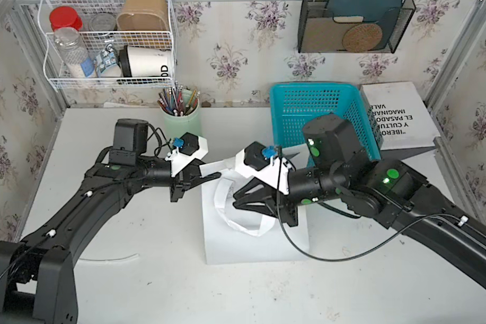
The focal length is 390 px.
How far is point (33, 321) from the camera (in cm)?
44.2
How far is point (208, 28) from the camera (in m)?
1.085
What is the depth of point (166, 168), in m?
0.732
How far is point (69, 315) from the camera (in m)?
0.469
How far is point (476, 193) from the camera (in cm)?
107.0
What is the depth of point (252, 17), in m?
1.063
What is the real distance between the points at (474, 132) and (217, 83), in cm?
75.1
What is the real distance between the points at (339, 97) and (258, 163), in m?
0.696
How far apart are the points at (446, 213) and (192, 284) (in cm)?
59.9
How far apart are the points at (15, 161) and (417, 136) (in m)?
1.071
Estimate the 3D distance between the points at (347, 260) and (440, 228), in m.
0.115
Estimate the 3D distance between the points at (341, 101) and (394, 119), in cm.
16.0
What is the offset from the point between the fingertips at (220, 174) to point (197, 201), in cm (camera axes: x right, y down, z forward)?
-4.8, 5.6, 0.6
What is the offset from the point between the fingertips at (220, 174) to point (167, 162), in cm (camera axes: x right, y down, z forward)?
-9.8, -3.0, -6.4
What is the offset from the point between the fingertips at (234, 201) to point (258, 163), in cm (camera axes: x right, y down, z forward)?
3.5, -7.1, -10.4
